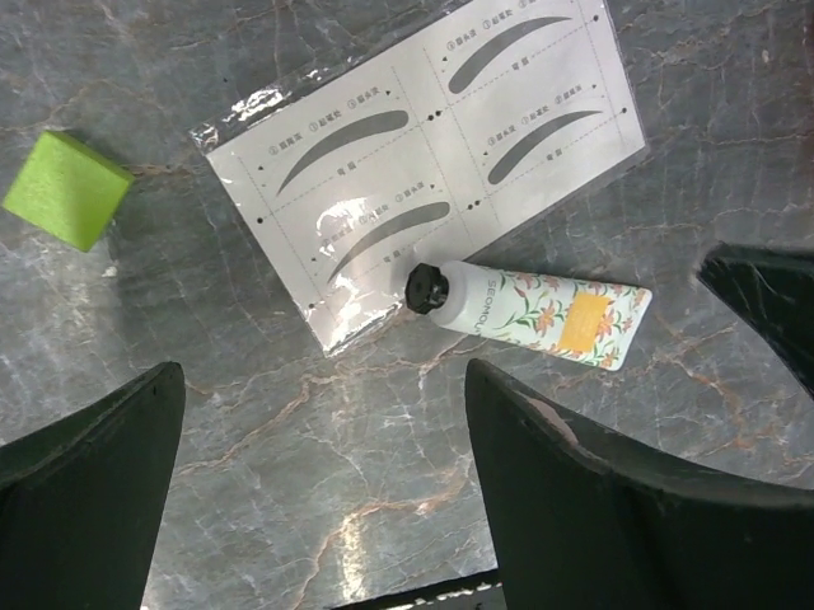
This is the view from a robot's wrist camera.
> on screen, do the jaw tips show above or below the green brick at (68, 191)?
below
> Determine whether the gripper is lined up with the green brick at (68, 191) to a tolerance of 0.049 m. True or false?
false
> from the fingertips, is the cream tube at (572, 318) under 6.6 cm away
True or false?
false
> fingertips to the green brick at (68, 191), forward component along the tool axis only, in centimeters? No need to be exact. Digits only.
4
